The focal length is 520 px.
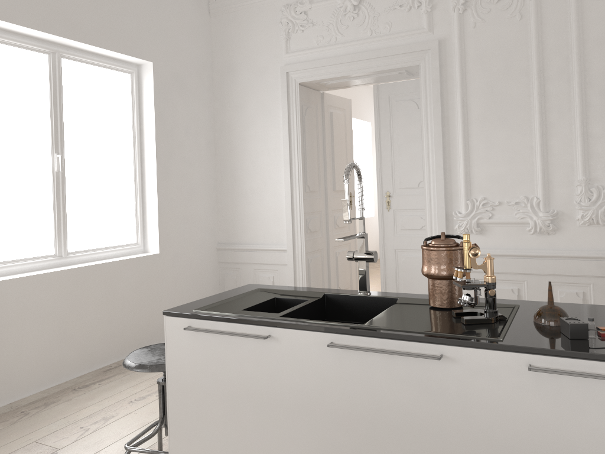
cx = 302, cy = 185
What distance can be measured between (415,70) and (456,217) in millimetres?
1411

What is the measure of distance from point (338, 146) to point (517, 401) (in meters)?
4.49

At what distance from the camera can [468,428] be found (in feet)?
5.07

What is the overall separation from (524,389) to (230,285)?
14.1 ft

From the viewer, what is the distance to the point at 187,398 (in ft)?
6.73

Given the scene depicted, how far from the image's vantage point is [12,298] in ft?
11.7

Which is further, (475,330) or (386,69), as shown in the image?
(386,69)

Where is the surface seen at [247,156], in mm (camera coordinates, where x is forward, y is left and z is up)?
(5430, 574, 300)

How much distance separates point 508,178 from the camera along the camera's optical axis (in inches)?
167

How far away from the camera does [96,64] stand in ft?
14.8

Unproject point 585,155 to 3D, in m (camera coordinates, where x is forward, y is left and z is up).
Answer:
(3.96, -2.15, 0.23)

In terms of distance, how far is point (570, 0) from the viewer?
13.2 ft

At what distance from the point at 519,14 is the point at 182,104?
315 cm

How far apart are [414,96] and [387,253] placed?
160cm

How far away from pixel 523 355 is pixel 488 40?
3.41 m

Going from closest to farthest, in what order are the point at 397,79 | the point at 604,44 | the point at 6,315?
the point at 6,315
the point at 604,44
the point at 397,79

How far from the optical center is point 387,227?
5.31 m

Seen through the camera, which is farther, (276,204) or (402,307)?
(276,204)

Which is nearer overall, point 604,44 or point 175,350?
point 175,350

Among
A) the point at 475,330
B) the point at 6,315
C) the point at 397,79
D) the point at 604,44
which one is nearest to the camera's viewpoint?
the point at 475,330

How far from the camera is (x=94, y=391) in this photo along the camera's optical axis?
3.67 meters

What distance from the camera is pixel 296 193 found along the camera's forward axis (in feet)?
16.9

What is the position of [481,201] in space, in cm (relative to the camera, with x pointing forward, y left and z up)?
(432, -148, -14)
